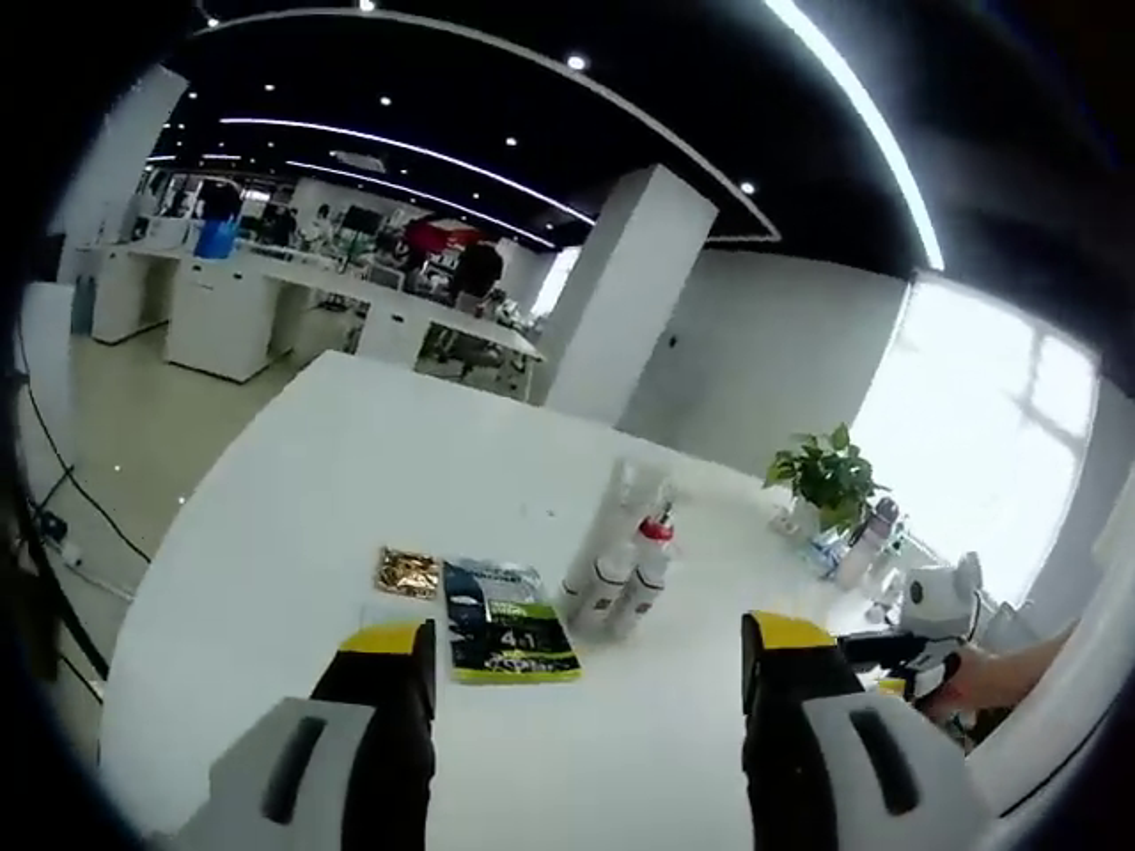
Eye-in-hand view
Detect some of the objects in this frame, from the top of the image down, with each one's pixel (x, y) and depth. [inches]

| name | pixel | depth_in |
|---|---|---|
| green potted plant | [832, 486] | 35.5 |
| white bottle | [614, 522] | 13.5 |
| gold foil packet | [414, 575] | 13.1 |
| white bottle | [642, 587] | 13.8 |

